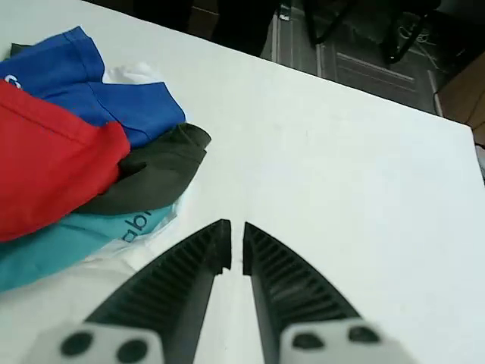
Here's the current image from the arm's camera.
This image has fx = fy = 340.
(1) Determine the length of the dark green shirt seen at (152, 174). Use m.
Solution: 0.111 m
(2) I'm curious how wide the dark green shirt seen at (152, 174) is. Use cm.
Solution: 5.6 cm
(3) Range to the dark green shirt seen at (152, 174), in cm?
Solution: 28.0 cm
